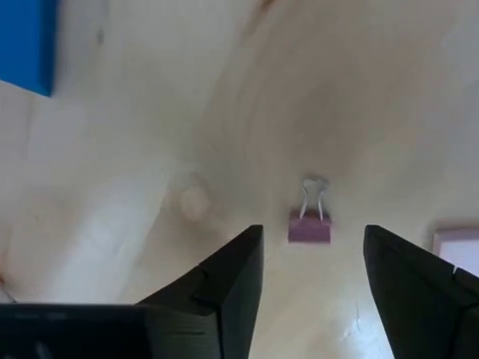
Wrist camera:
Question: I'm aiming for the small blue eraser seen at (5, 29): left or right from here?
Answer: Left, as far as I can tell.

